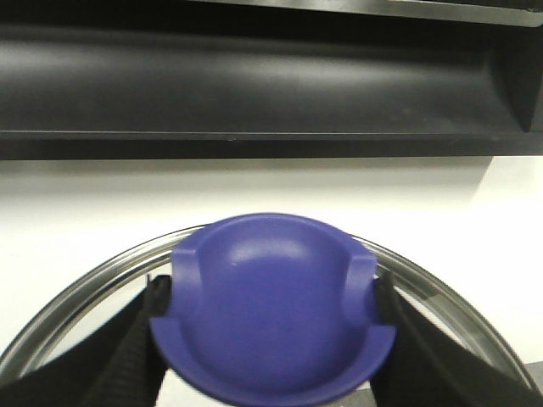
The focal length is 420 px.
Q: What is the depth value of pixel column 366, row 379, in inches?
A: ~3.5 in.
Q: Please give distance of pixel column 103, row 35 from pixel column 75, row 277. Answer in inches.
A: ~8.8 in.
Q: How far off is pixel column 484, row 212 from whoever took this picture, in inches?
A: ~19.6 in.
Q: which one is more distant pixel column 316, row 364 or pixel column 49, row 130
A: Pixel column 49, row 130.
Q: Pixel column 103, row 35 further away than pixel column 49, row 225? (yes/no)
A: No.
